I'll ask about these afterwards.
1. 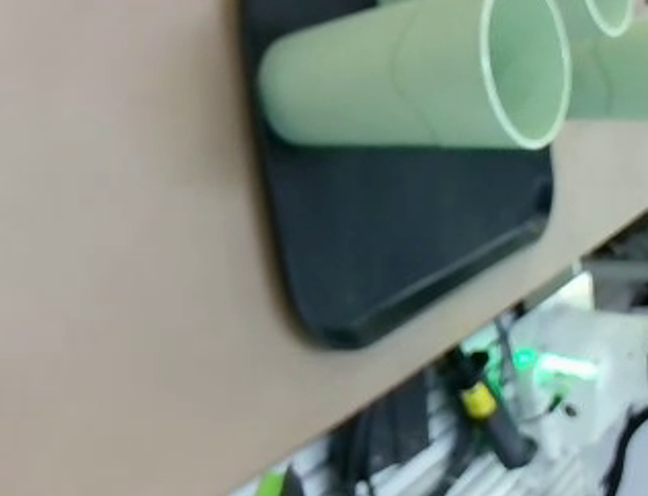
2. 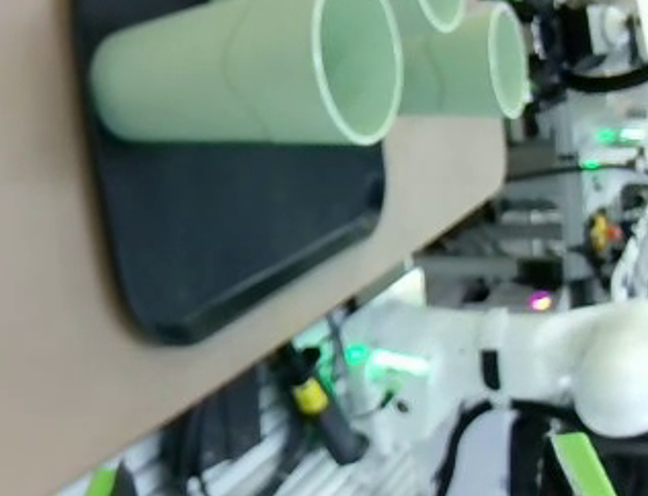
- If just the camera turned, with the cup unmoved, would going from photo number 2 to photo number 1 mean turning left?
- yes
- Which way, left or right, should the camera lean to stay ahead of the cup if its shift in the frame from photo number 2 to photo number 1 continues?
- right
